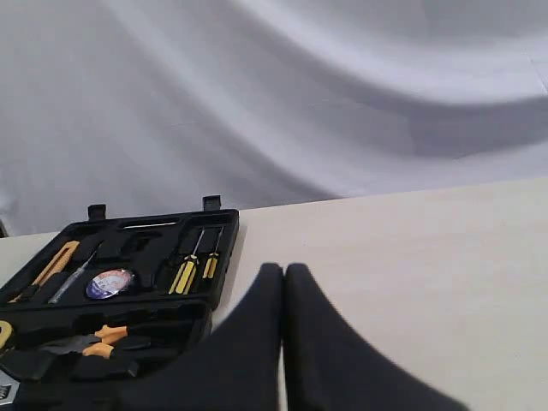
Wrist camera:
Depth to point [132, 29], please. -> 67.4 cm.
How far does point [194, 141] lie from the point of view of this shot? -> Point [194, 141] sits about 74.2 cm away.
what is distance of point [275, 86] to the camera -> I'd estimate 68.7 cm.
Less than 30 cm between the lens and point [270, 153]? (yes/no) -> No.
